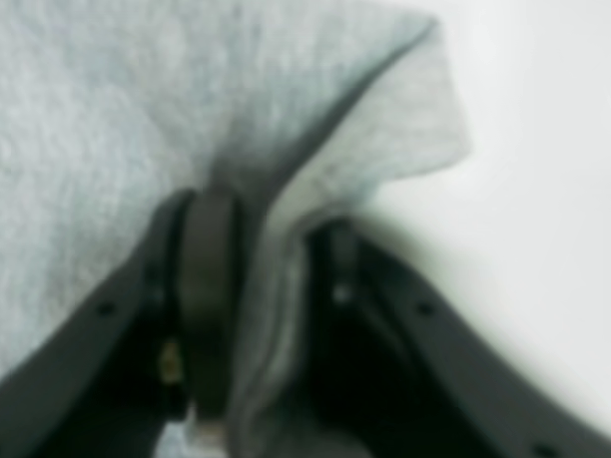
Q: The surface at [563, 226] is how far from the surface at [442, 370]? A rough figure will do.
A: 2 inches.
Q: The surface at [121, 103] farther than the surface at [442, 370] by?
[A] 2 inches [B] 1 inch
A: [A]
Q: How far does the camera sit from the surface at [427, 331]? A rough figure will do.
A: 3 inches.
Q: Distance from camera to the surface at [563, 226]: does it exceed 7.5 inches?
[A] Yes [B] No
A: [B]
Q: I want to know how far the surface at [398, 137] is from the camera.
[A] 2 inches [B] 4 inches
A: [B]
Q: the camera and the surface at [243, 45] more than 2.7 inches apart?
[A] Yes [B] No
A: [A]
